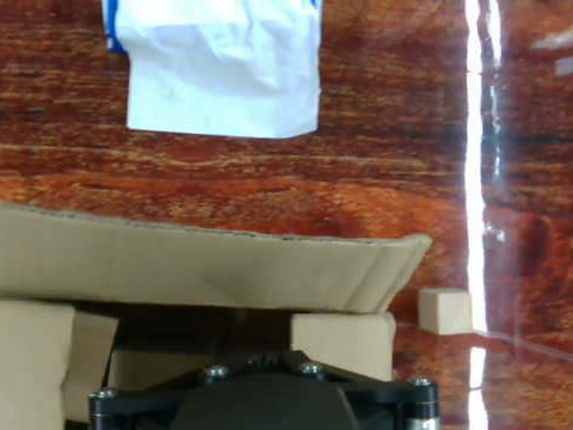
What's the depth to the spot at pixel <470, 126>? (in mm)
455 mm
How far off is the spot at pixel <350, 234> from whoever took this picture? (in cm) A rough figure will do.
42 cm
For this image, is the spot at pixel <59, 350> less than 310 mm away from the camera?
yes
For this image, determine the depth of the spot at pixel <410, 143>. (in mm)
440 mm
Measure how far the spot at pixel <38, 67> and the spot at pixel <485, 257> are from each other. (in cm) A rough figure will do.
37 cm
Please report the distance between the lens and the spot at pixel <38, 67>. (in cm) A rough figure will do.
37 cm
